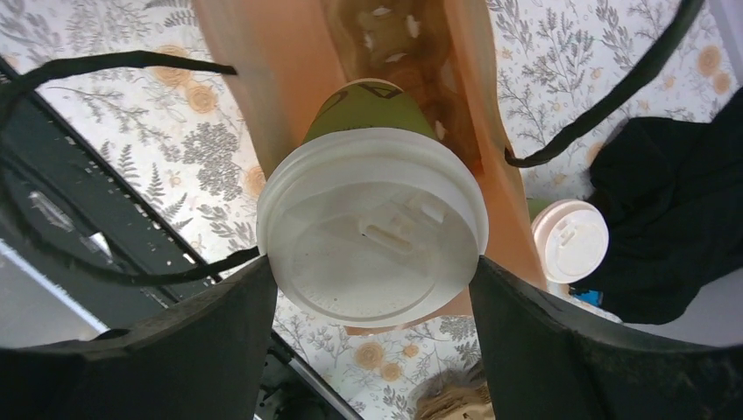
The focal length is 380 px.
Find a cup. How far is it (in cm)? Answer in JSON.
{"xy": [372, 214], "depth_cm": 12.6}
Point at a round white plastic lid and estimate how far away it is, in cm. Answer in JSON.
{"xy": [569, 227], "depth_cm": 37.9}
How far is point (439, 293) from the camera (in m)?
0.150
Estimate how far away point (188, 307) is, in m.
0.092
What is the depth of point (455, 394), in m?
0.481
